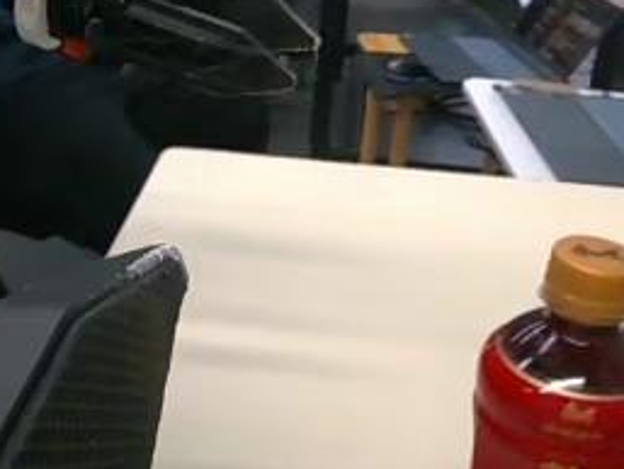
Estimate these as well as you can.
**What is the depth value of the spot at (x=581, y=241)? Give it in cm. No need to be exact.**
roughly 31 centimetres

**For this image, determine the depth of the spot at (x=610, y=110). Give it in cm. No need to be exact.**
roughly 135 centimetres

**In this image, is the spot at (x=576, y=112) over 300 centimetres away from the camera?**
no

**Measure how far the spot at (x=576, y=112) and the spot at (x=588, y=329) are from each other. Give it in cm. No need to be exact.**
roughly 108 centimetres

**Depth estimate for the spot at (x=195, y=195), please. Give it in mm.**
roughly 656 millimetres

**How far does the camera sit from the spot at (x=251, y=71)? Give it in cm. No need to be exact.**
roughly 41 centimetres

